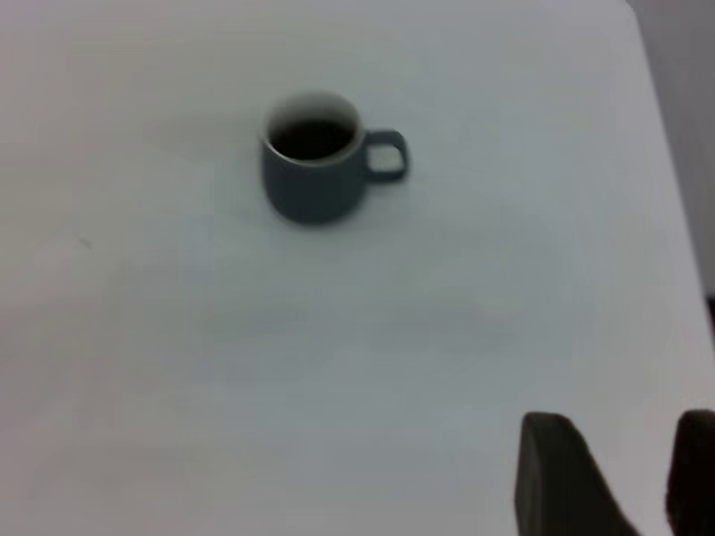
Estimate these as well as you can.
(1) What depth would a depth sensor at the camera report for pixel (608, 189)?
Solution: About 62.4 centimetres
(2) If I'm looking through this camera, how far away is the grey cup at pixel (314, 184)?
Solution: About 54.2 centimetres
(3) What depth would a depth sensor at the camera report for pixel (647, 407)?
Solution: About 52.5 centimetres
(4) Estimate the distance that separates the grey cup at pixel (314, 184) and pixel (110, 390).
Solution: About 22.2 centimetres
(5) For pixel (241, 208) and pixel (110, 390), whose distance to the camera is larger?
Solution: Pixel (241, 208)
